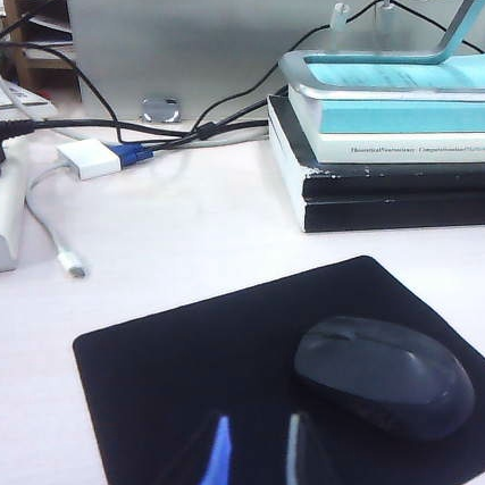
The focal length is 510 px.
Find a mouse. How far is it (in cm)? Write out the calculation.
Position in the image: (389, 373)
Edge pixels: (305, 333), (470, 415)
Size in pixels = sqrt((470 - 305)^2 + (415 - 333)^2) = 184 px
Physical size: about 9.6 cm
Distance = focal length * physical size / size in pixels = 510 * 9.6 / 184 = 26.6 cm
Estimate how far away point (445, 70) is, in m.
0.547
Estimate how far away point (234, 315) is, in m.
0.339
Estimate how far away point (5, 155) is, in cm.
43.4
